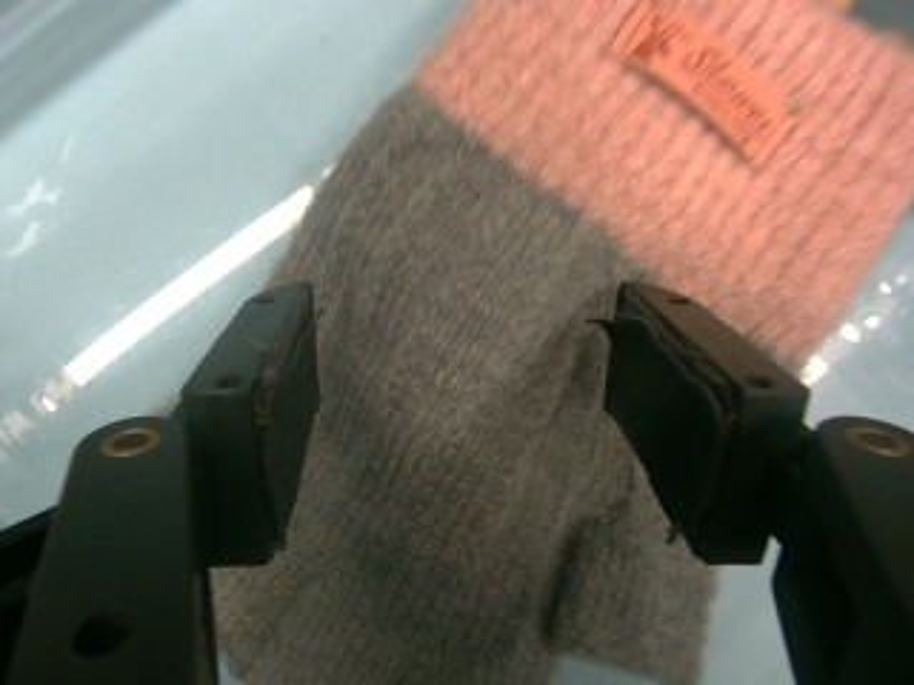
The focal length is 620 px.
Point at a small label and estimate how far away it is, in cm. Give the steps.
Position in the image: (661, 44)
Opposite edges: (687, 101), (730, 48)
Size in pixels = sqrt((730 - 687)^2 + (101 - 48)^2) = 68 px
True size ≈ 1.2 cm
Distance from the camera = focal length * true size / size in pixels = 620 * 1.2 / 68 = 10.9 cm
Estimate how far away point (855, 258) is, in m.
0.112
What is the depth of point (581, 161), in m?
0.114
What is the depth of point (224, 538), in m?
0.076
